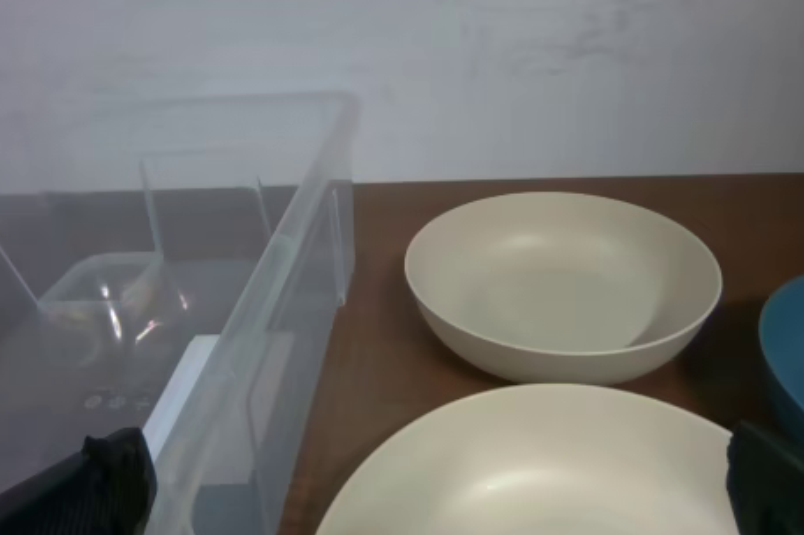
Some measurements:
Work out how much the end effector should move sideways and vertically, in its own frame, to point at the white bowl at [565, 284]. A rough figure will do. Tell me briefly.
Shift 10 centimetres right and 13 centimetres down.
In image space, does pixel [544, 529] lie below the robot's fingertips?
Yes.
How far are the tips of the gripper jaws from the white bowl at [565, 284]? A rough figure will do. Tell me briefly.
My estimate: 36 centimetres.
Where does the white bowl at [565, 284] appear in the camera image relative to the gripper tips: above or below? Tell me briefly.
The white bowl at [565, 284] appears above the gripper tips in the camera image.
